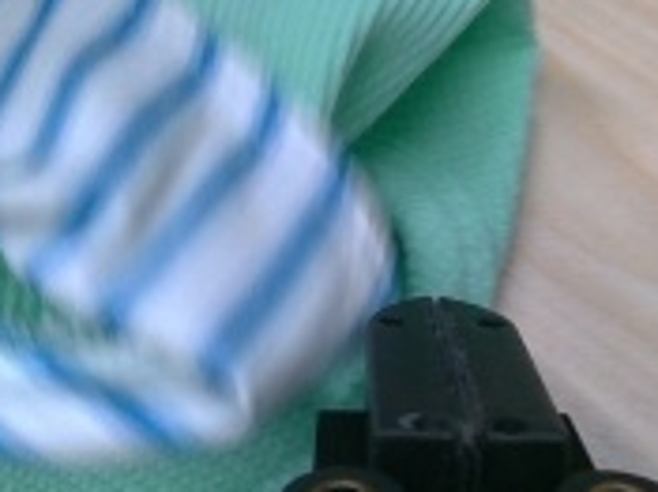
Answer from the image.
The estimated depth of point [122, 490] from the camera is 4.2 inches.
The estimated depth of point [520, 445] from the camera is 2.7 inches.
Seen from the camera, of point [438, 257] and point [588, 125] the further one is point [588, 125].
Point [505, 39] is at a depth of 6.0 inches.
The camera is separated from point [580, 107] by 6.4 inches.
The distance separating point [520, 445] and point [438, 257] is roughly 2.3 inches.
